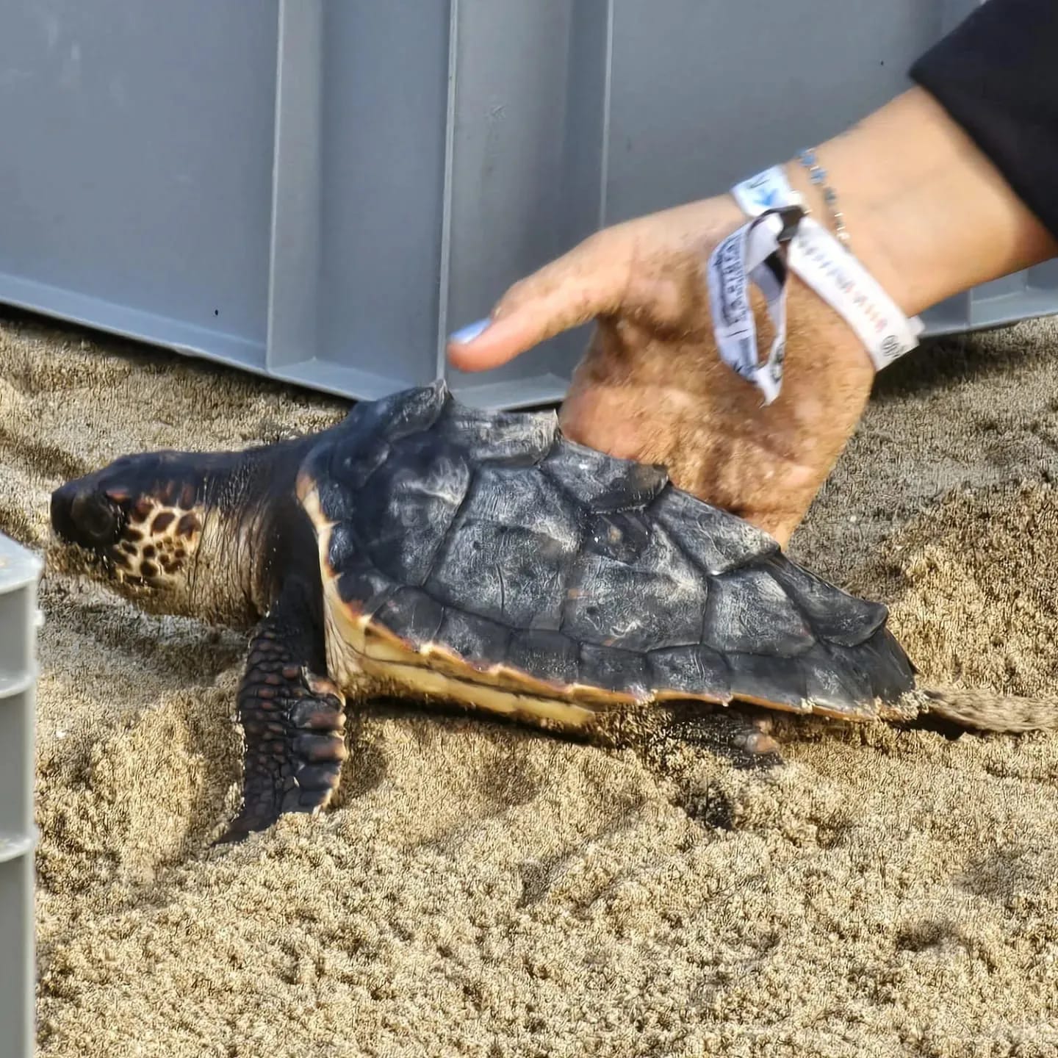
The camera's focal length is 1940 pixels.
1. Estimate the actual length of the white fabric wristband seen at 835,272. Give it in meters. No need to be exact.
I'd put the white fabric wristband seen at 835,272 at 0.07 m.
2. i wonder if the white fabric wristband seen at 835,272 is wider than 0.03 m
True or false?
false
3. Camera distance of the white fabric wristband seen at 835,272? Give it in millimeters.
561 mm from the camera.
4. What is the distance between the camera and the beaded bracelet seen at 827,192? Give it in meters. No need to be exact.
I'd say 0.57 m.
